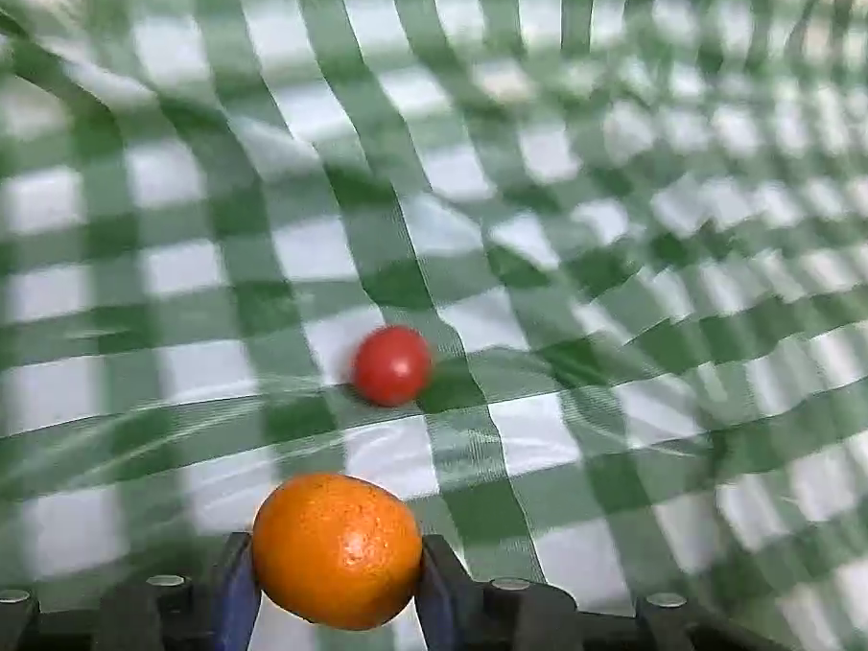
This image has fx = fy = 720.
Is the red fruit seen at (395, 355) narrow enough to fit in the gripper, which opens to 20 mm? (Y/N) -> N
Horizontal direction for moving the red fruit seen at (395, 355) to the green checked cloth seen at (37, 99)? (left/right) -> left
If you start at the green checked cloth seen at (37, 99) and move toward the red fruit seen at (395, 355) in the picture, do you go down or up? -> down
